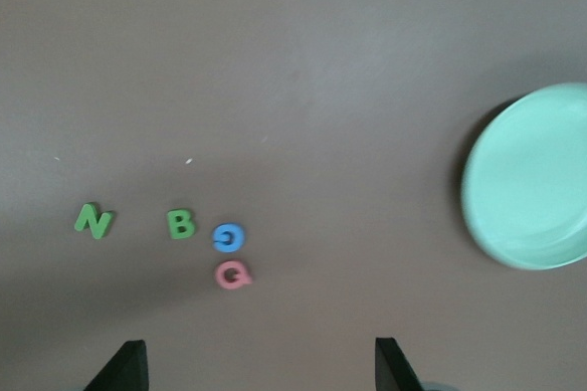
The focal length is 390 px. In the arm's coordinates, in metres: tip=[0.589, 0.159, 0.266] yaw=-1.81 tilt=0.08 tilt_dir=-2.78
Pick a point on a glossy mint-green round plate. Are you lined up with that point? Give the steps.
Glossy mint-green round plate: pixel (533, 192)
Going straight down, the gripper lands at: (262, 215)
Error right in the picture: about 0.304 m
Error up in the picture: about 0.020 m
Picture right, in the arm's axes = (cos(yaw), sin(yaw)) = (cos(-1.81), sin(-1.81)) = (-0.237, -0.972)
Picture up, in the arm's axes = (-sin(yaw), cos(yaw)) = (0.972, -0.237)
Move = error right * picture right + error up * picture up = 0.304 * (-0.237, -0.972) + 0.020 * (0.972, -0.237) = (-0.053, -0.300) m
Goal = tip + move = (0.589, 0.159) + (-0.053, -0.300) = (0.536, -0.141) m
Length of the move = sqrt((-0.053)^2 + (-0.300)^2) = 0.305 m
Lined up (within 0.02 m)? 0.305 >= 0.02, so no
